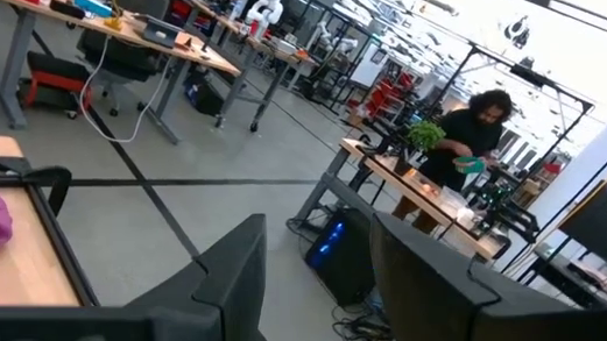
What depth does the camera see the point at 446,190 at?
2.975 meters
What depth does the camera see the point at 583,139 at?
3.874 meters
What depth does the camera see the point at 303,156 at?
4.723 meters
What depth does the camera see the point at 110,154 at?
2.511 meters
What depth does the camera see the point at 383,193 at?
3.893 meters
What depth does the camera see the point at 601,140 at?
3.770 meters
